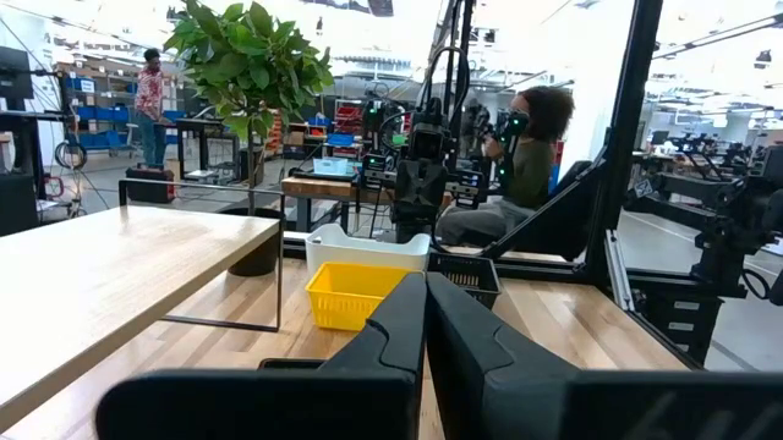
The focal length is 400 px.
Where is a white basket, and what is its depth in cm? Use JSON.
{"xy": [330, 246], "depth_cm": 60.1}
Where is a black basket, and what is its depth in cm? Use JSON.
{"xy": [469, 270], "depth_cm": 69.5}
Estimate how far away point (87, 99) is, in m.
4.060
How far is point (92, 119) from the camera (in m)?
4.136
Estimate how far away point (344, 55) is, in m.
4.280
